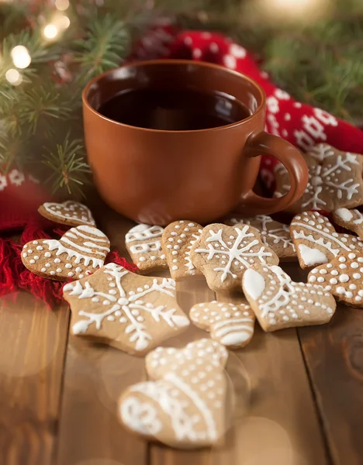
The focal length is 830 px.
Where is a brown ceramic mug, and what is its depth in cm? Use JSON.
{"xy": [183, 154], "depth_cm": 46.5}
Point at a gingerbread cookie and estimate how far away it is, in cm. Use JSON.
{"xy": [125, 308], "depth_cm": 43.7}
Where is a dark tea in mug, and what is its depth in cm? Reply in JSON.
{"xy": [174, 108], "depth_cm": 52.2}
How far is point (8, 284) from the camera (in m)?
0.459
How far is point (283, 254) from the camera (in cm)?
48.7
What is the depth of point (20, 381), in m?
0.409
